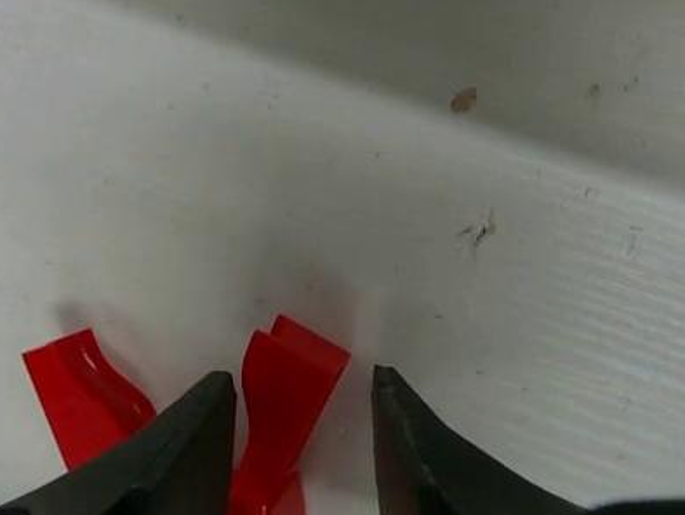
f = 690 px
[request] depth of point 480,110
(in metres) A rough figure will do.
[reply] 0.14
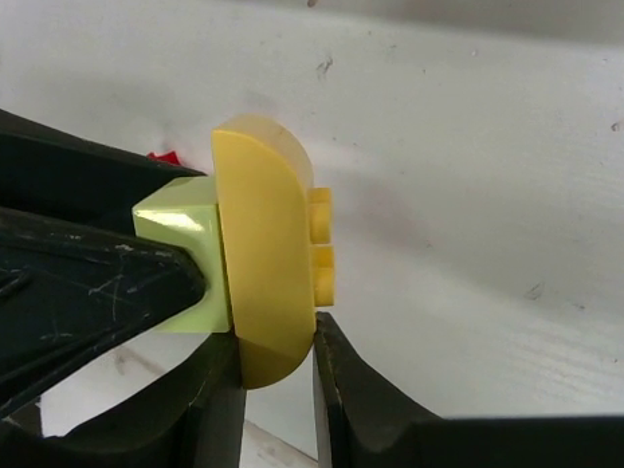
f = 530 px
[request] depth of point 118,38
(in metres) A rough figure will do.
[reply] 0.29
